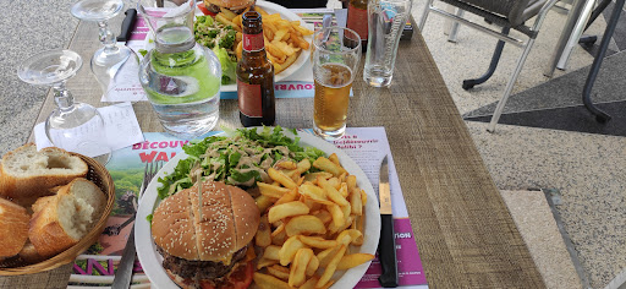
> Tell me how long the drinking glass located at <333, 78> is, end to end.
14.7 centimetres
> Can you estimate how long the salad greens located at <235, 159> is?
20.1 centimetres
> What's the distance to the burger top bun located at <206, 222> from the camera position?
64.6 centimetres
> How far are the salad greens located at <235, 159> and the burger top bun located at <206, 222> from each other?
10.2 centimetres
